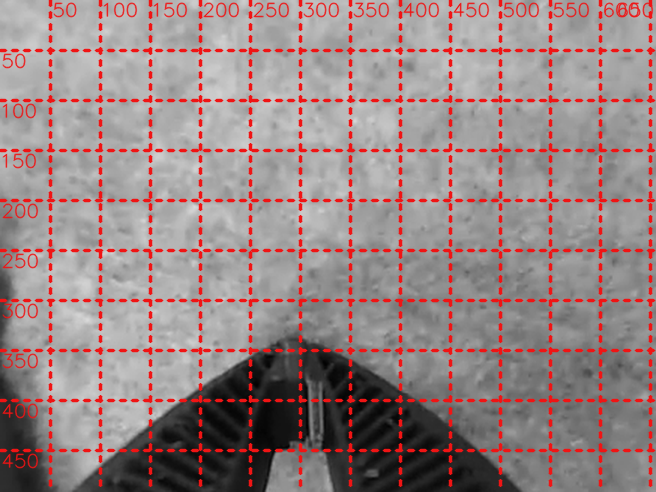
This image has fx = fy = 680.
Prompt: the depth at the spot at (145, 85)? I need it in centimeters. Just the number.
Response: 10.7

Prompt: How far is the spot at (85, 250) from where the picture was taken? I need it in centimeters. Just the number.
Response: 11.3

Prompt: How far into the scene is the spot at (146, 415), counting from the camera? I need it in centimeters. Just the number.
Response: 12.0

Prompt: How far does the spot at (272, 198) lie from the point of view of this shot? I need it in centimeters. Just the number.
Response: 11.2

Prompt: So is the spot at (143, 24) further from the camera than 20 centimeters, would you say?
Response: nope

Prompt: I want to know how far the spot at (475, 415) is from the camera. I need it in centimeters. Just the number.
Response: 12.1

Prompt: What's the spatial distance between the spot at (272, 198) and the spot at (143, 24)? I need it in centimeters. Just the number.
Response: 3.3

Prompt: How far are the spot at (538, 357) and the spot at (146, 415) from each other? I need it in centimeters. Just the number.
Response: 6.9

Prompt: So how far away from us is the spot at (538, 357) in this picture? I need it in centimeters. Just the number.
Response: 11.8

